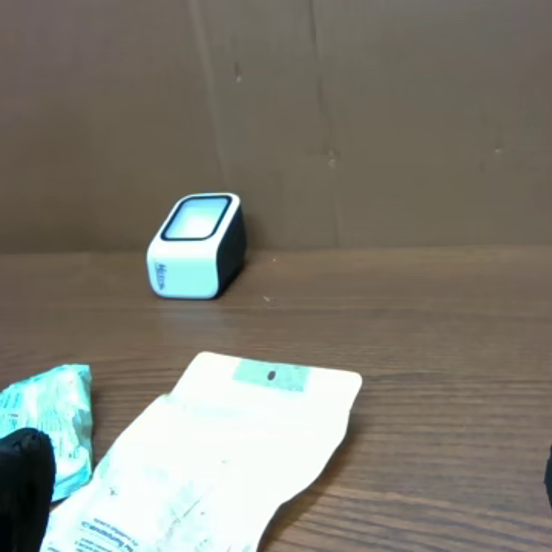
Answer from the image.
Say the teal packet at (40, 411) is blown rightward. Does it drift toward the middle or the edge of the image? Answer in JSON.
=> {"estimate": "the middle"}
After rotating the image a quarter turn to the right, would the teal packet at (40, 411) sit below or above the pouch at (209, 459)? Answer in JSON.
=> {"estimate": "above"}
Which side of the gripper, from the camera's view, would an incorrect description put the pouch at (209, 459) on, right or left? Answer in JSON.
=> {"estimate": "right"}
